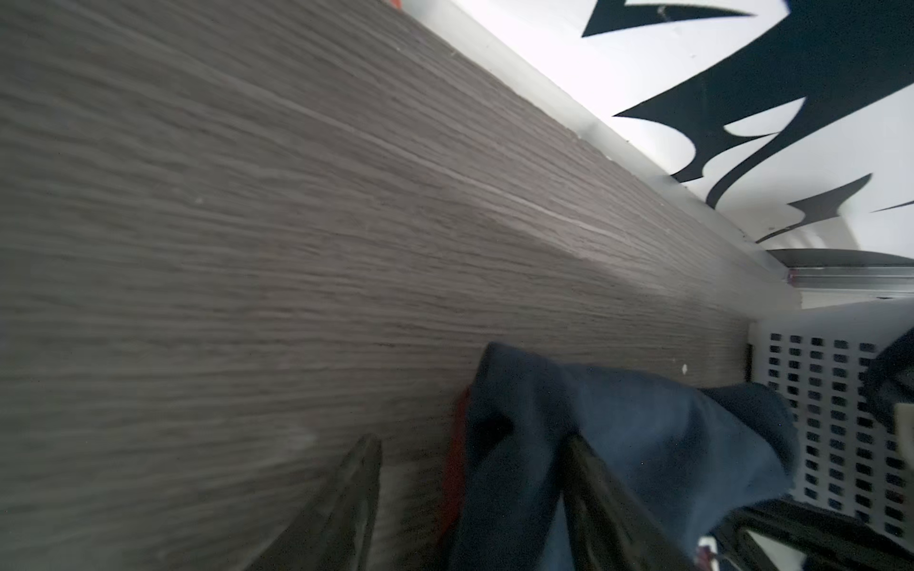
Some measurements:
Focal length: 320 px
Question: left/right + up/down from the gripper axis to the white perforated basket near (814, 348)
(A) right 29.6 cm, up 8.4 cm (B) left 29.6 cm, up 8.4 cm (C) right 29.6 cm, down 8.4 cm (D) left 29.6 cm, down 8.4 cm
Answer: C

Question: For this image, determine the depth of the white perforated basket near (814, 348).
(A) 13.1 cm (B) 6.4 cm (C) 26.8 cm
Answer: C

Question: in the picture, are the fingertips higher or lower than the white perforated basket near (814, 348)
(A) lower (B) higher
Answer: A

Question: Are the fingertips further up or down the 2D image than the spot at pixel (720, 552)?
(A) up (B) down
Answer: A

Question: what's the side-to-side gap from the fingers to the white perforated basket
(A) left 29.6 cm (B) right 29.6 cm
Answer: B

